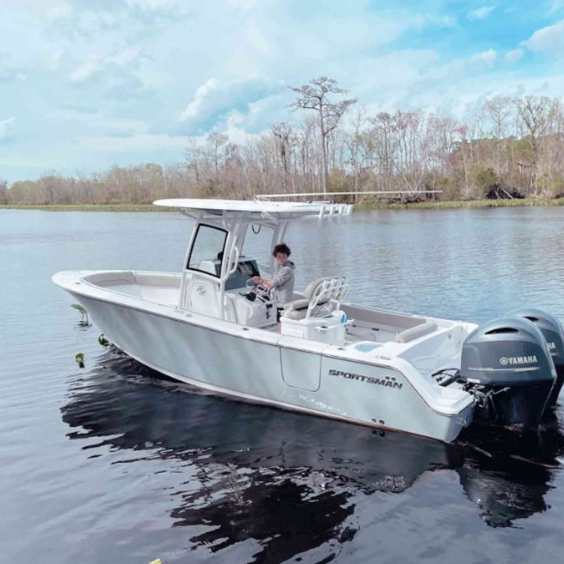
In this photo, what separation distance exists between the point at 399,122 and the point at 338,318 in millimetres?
69291

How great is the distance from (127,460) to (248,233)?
3.56 metres

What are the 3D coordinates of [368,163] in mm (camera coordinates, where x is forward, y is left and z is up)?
(73062, -10863, 14934)

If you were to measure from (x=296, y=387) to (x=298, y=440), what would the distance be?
0.61m

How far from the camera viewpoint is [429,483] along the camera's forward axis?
5.69m

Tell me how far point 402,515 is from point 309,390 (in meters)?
2.00

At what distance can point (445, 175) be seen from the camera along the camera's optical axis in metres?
68.9

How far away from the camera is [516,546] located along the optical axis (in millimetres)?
4660

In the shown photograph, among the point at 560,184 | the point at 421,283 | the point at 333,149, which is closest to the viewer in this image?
the point at 421,283

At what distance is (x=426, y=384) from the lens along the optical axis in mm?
5988

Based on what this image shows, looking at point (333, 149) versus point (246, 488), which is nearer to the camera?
point (246, 488)

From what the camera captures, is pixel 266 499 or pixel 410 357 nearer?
pixel 266 499

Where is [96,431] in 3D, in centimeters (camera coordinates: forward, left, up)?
(727, 232, -188)

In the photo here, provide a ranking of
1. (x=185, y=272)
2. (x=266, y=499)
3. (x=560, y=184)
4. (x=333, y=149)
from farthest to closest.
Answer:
(x=333, y=149) > (x=560, y=184) > (x=185, y=272) > (x=266, y=499)

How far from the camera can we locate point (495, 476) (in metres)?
5.74

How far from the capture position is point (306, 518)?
513cm

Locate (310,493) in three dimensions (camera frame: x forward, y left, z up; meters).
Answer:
(5.56, -0.28, -2.03)

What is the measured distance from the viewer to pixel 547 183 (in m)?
56.8

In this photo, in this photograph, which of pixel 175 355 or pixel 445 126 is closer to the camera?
pixel 175 355

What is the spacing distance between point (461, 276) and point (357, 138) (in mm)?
58138

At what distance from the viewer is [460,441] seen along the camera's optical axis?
6.51 metres

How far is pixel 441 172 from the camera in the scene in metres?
71.0

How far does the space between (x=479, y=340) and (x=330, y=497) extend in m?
2.20
